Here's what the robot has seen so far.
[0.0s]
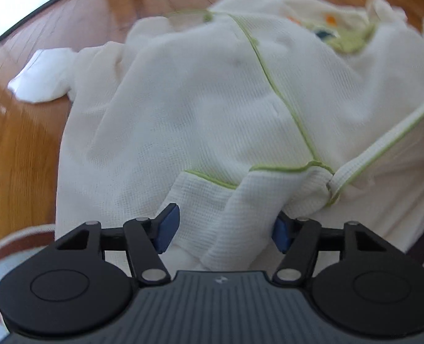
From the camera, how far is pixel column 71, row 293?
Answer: Its depth is about 1.9 in.
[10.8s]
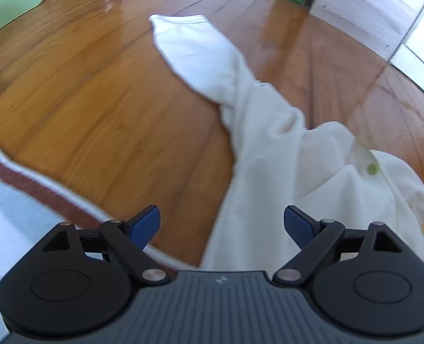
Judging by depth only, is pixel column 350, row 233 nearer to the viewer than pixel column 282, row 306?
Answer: no
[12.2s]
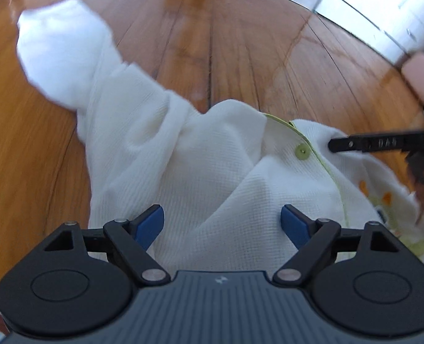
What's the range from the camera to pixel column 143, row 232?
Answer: Roughly 4.5 in from the viewpoint.
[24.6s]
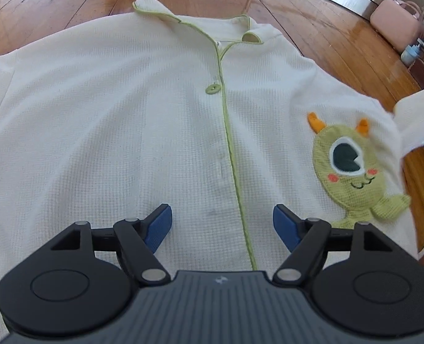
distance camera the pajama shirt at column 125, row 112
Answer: Maybe 7.1 in.
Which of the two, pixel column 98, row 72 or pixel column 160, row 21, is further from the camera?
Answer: The more distant is pixel column 160, row 21.
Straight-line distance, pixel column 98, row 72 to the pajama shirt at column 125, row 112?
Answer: 2.6 in
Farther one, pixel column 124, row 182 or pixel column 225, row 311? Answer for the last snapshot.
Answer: Pixel column 124, row 182.
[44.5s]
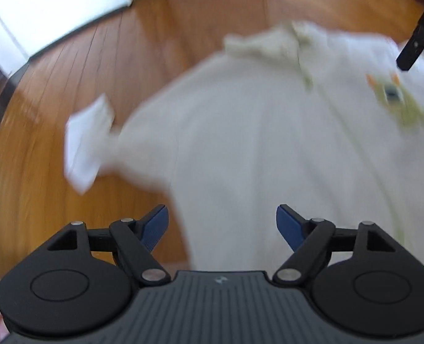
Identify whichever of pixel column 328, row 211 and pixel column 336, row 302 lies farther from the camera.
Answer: The more distant is pixel column 328, row 211.
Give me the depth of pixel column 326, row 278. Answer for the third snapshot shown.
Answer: Its depth is about 2.2 in.
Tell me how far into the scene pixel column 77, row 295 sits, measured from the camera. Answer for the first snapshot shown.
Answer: The depth is 1.9 in.
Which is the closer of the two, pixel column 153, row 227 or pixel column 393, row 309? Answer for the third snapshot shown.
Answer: It looks like pixel column 393, row 309 is nearer.
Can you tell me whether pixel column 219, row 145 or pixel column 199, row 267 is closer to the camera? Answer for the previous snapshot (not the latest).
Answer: Pixel column 199, row 267, it seems.
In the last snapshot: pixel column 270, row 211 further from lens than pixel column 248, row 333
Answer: yes
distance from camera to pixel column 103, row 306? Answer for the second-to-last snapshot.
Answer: I'd estimate 1.8 in.
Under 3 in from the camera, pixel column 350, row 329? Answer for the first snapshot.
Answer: yes
